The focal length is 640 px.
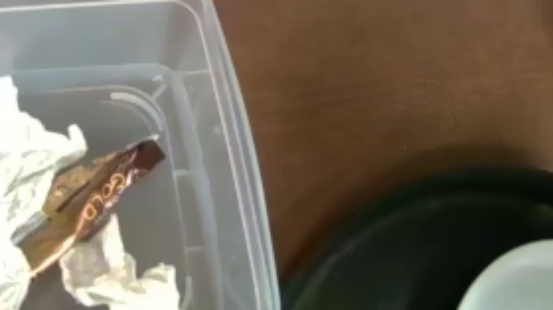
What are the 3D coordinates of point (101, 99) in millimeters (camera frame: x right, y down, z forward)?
(-110, -35, 397)

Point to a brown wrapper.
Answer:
(93, 190)

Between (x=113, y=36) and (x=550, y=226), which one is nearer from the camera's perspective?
(x=113, y=36)

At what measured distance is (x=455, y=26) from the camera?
487mm

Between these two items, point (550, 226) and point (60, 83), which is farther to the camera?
point (550, 226)

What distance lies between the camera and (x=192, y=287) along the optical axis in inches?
14.75

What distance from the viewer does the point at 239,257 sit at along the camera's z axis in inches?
12.41

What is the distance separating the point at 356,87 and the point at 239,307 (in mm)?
190

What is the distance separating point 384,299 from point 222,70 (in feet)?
0.588

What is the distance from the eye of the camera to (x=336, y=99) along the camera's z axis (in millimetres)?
441

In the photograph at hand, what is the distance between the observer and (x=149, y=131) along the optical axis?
0.398 metres

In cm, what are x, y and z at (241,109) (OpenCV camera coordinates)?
(-1.7, -2.2, 30.9)

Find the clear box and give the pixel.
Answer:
(210, 117)

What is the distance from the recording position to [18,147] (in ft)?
1.144

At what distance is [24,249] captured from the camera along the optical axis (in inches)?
12.93

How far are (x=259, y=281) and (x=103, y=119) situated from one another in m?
0.164

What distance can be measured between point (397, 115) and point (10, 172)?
254 mm

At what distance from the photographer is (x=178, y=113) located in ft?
1.313

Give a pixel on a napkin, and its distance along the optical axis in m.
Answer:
[4,224], 0.321 m

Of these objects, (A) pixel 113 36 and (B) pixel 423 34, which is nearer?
(A) pixel 113 36
